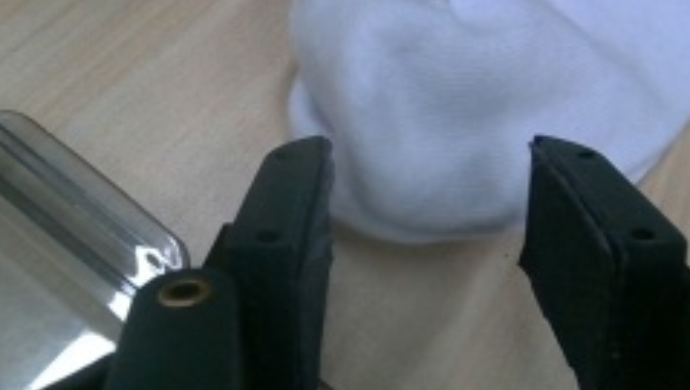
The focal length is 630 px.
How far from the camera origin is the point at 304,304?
73 mm

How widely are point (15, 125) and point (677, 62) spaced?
0.14 meters

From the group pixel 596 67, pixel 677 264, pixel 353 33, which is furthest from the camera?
pixel 596 67

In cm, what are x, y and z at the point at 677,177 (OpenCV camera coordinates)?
(7.4, -0.4, 13.6)

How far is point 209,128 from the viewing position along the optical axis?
12.1 cm

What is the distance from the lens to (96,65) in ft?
0.40

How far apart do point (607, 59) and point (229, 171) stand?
0.262 ft

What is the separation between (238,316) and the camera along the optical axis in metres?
0.07

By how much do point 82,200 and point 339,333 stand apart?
50 mm

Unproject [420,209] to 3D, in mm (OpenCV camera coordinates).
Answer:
(12, 2, 96)

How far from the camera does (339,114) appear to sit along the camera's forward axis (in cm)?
9.7

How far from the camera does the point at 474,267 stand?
0.12 meters

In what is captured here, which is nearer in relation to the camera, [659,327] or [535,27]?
[659,327]

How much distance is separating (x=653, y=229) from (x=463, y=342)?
0.05 meters

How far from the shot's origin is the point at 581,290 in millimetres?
77

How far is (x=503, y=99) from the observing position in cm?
10.1

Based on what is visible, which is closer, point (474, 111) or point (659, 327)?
point (659, 327)

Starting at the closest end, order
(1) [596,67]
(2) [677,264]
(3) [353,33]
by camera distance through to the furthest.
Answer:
(2) [677,264]
(3) [353,33]
(1) [596,67]

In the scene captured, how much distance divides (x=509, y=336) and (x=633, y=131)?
0.157 ft

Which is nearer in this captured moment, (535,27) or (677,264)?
(677,264)

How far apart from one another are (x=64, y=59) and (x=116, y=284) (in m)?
0.05

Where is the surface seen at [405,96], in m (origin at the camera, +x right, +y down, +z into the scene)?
(0.009, -0.015, 0.095)

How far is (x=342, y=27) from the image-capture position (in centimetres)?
9.7
